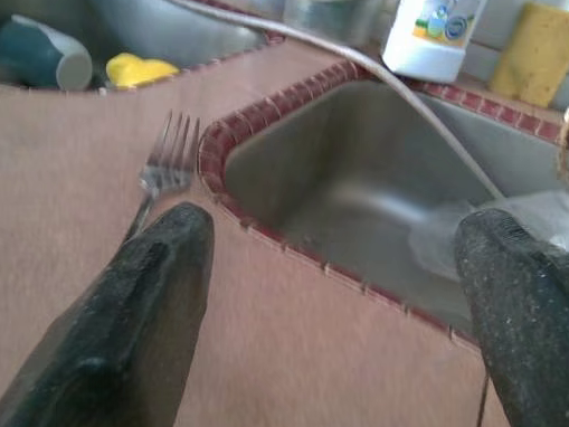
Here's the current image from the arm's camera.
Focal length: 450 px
Seen from the camera, the spot at column 458, row 75 lies at a depth of 48.8 cm.
In this image, the depth of the spot at column 326, row 230 is roughly 48.2 cm.
The spot at column 437, row 173 lies at a distance from the spot at column 201, row 235 of about 42.6 cm.
The distance from the spot at column 458, row 75 to the spot at column 405, row 348 is 40.8 cm.
From the camera's viewpoint, the farther of the spot at column 437, row 173 and the spot at column 201, row 235 is the spot at column 437, row 173.
The camera sees the spot at column 92, row 168 at a depth of 22.1 cm.
Checking the spot at column 405, row 348 against the spot at column 178, row 233, the farther from the camera turns out to be the spot at column 405, row 348.
